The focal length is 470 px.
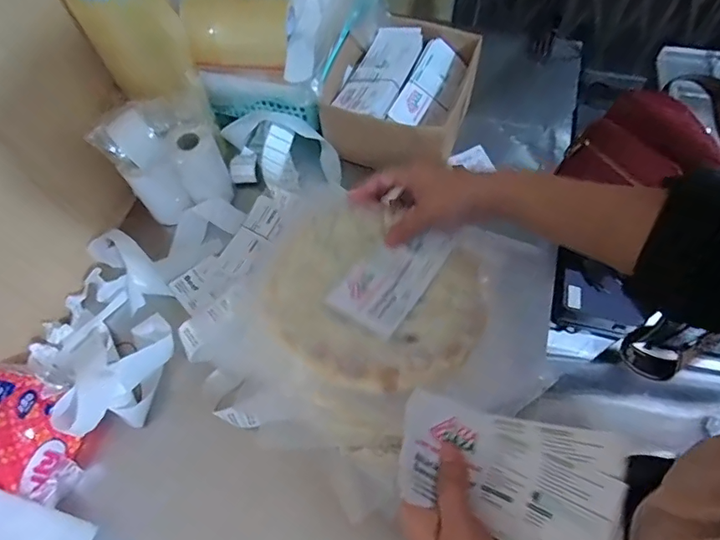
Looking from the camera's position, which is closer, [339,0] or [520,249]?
[520,249]

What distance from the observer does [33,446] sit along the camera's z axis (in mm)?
498

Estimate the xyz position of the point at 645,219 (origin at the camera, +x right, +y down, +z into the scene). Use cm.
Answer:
(22.3, -3.9, 37.0)

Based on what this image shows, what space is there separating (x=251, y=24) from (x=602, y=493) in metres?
0.642

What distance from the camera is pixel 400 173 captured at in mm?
452

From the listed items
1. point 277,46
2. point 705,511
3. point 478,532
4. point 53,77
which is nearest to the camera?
point 705,511

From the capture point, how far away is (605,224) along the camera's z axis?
0.389 meters

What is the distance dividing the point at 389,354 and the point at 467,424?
0.080 metres

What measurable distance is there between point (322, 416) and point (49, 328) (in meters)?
0.350

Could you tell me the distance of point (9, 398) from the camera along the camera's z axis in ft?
1.631

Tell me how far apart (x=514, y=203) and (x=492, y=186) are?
0.024 metres

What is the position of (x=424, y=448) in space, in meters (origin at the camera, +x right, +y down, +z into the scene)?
(0.044, 0.123, 0.326)

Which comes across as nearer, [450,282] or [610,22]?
[450,282]

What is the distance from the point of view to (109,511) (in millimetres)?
535

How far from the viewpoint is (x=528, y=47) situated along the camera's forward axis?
0.784m

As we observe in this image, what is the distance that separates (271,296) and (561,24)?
1050mm

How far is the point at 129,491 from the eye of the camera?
537 millimetres

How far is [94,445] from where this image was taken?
569 mm

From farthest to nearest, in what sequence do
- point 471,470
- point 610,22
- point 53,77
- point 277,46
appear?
point 610,22 → point 277,46 → point 53,77 → point 471,470

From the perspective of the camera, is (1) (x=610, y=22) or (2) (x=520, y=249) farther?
(1) (x=610, y=22)

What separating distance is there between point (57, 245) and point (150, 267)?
0.105 metres

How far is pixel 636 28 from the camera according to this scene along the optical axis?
3.569 ft

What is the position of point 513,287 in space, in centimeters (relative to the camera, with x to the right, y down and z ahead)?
(14.4, 1.6, 44.6)
